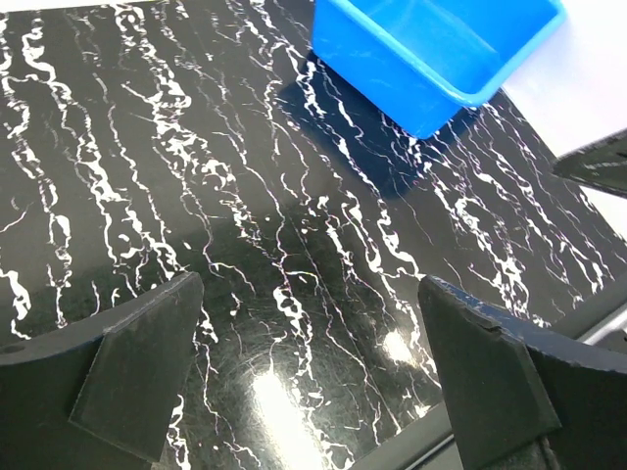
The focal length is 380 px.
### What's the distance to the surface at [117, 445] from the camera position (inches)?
3.5in

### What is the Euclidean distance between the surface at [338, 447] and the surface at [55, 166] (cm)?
44.7cm

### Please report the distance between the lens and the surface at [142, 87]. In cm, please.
51.8cm

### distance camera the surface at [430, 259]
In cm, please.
52.0cm

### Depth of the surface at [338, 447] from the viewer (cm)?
39.4cm

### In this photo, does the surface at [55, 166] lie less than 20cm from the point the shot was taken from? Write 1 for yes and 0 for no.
0

